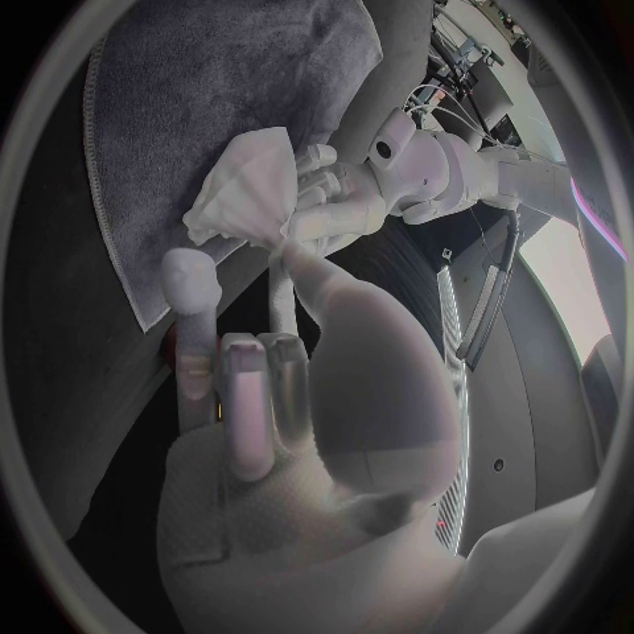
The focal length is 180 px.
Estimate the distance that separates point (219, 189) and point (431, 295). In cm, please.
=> It's about 241.0 cm.
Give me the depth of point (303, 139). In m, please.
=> Roughly 0.198 m.
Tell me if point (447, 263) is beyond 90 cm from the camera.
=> Yes.
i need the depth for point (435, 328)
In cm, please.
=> Looks like 169.9 cm.
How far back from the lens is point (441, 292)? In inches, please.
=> About 81.6 in.
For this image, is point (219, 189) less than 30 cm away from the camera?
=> Yes.
